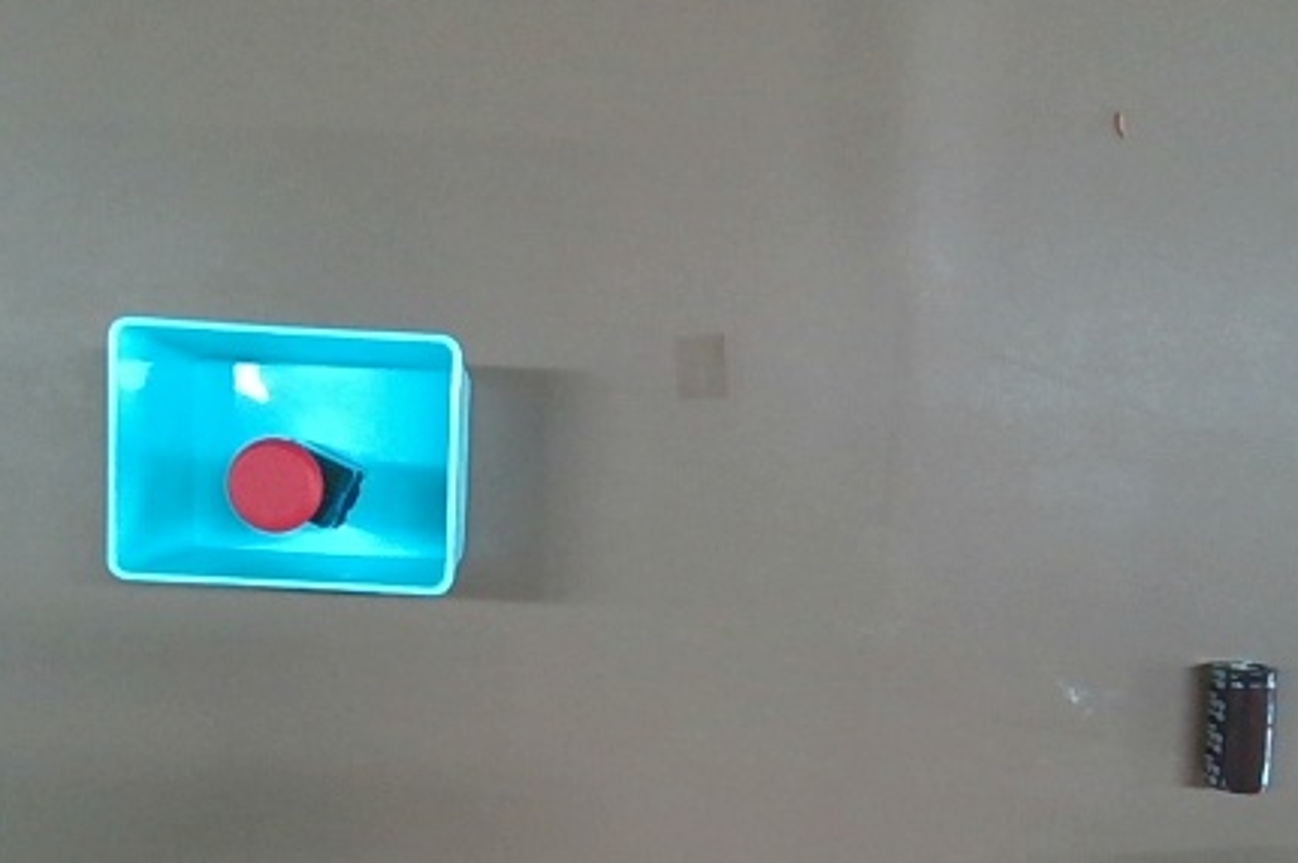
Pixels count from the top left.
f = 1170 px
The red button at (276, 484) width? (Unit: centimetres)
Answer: roughly 3.7 centimetres
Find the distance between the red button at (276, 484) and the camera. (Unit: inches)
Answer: About 18.7 inches.
